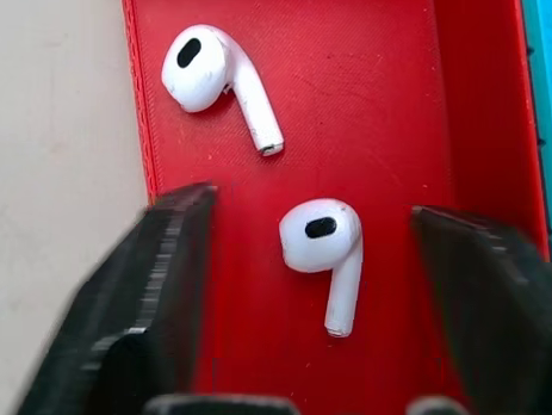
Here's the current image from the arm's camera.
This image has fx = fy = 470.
**Question:** Which one's nearer, point (79, 142) or point (482, 251)? Answer in a sentence.
**Answer:** It looks like point (482, 251) is nearer.

**Question:** Kindly provide the distance between point (68, 29) and point (162, 101). Tell me briefly.
**Answer:** About 1.2 inches, straight-line.

**Question:** Depth estimate for point (162, 101), please. Tell me briefly.
**Answer:** 4.5 inches, roughly.

**Question:** quick check: point (68, 29) or point (55, 350) closer to cam? Answer in a sentence.
**Answer:** Point (55, 350) is nearer the lens.

**Question:** distance point (79, 142) and point (482, 251)
Answer in a sentence.
**Answer:** It comes to 3.7 inches.

**Question:** How far back from the lens is point (342, 60)? Answer in a sentence.
**Answer:** It's roughly 4.6 inches from the lens.

**Question:** Along the viewing direction, how far away is point (422, 140)? Tell me briefly.
**Answer:** Close to 4.6 inches.

